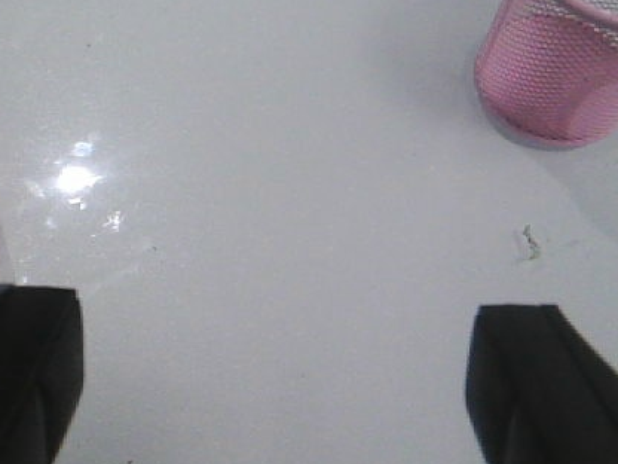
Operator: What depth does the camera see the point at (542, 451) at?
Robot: 8.4 cm
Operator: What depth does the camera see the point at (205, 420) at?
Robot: 31.4 cm
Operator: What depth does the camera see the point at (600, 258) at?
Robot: 34.9 cm
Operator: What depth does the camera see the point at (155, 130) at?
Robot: 36.8 cm
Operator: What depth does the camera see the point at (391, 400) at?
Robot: 32.0 cm
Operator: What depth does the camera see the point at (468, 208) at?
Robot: 35.6 cm
